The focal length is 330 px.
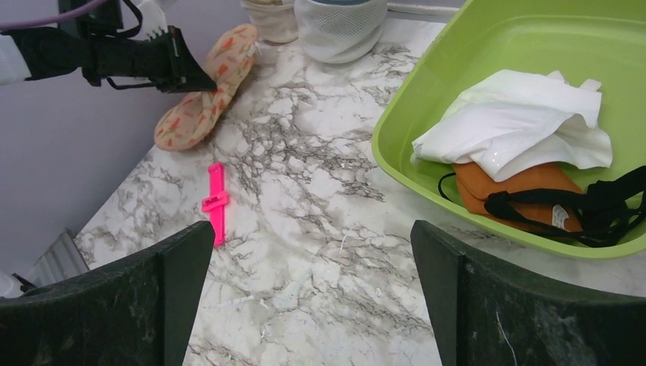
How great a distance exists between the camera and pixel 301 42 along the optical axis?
0.600 meters

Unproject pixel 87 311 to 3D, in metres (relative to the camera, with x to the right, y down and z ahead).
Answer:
(-0.050, 0.027, 0.069)

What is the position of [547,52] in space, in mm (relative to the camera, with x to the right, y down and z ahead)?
(300, -179, 441)

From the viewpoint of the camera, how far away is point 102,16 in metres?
0.444

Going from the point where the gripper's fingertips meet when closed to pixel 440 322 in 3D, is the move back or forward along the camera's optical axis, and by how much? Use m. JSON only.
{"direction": "back", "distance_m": 0.035}

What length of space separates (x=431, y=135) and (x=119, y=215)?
62.0cm

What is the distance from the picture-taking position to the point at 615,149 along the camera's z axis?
35.0 cm

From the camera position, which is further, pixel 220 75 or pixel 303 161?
pixel 220 75

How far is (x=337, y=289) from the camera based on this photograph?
405mm

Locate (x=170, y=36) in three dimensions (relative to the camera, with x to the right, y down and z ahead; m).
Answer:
(-0.247, -0.237, 0.521)

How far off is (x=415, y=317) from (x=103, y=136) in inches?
27.91

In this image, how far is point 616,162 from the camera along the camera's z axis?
34.2cm

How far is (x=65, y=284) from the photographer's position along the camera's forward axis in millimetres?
77

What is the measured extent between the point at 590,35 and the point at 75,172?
0.923 metres

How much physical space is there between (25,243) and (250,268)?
0.543m

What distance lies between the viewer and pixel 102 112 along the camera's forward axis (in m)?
0.679

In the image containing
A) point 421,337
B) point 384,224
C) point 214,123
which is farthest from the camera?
point 214,123

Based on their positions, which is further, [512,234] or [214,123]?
[214,123]

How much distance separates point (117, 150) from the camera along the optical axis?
28.57 inches

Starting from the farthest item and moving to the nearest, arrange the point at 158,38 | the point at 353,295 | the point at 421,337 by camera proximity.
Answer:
the point at 158,38, the point at 353,295, the point at 421,337

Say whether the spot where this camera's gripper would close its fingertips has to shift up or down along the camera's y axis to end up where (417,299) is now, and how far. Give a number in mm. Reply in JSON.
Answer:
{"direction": "down", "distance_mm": 107}

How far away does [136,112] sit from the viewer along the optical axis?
72.6cm

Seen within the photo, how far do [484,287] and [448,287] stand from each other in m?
0.025

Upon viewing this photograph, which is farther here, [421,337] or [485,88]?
[485,88]

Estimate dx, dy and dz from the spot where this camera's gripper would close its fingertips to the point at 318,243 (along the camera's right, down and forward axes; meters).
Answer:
(-0.002, 0.060, 0.297)

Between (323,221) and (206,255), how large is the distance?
1.062ft

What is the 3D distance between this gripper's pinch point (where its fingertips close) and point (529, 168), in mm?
252
